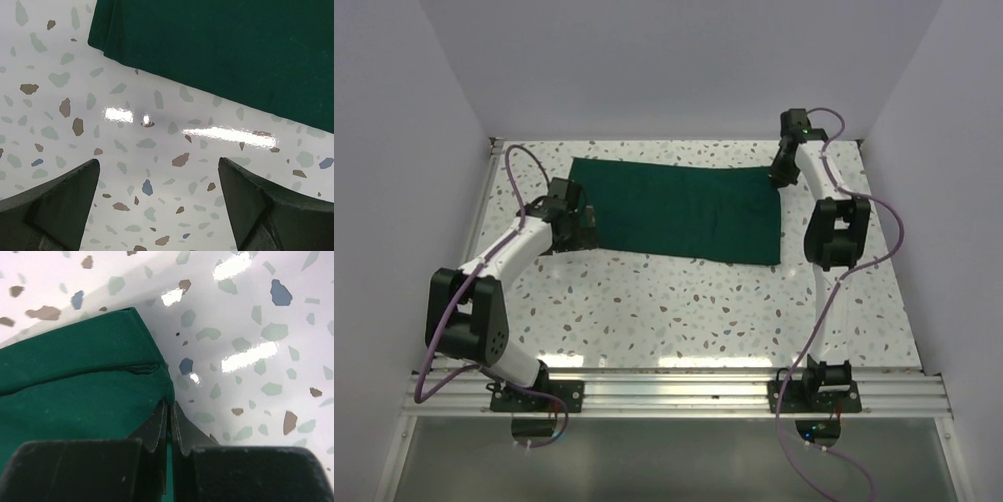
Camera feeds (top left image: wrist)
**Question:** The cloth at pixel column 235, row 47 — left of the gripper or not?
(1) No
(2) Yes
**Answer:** 1

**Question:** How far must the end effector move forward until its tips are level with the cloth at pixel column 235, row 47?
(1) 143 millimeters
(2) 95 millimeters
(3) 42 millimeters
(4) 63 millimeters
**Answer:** 2

